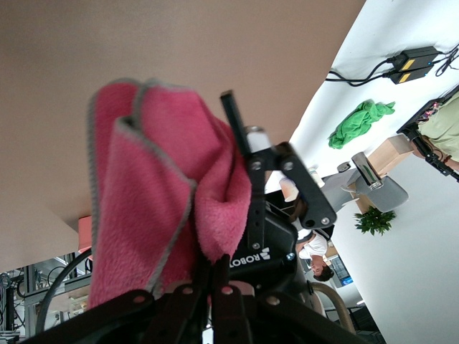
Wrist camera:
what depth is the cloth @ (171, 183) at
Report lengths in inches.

6.0 in or so.

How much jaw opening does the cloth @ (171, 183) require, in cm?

About 9.0 cm, judging by the image.

